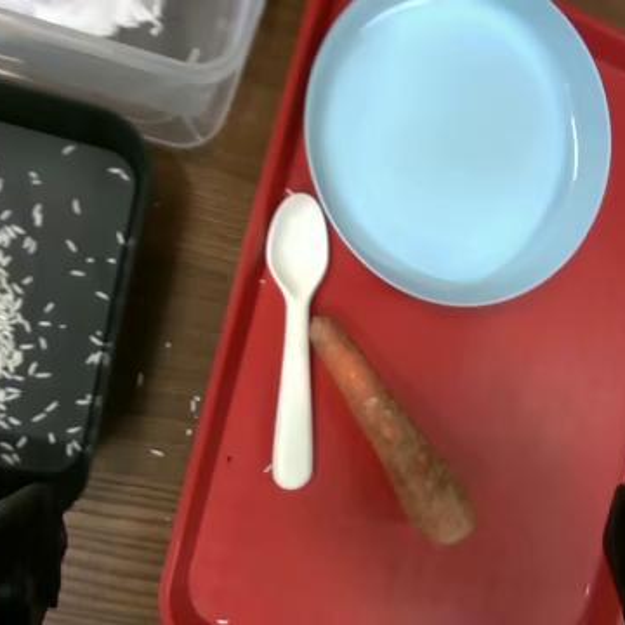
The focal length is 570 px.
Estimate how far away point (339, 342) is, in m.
0.301
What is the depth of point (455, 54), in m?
0.321
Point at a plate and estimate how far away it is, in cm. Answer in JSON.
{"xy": [455, 118], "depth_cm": 32.5}
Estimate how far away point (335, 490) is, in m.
0.324
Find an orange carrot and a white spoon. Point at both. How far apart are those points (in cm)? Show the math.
Orange carrot: at (433, 497), depth ≈ 30.3 cm
White spoon: at (297, 228), depth ≈ 29.8 cm
Offset in the image plane ≈ 16.1 cm
Depth offset = 30.3 − 29.8 = 0.5 cm
Distance = √(offset in the image plane² + depth offset²) = √(16.1² + 0.5²) = 16.1 cm
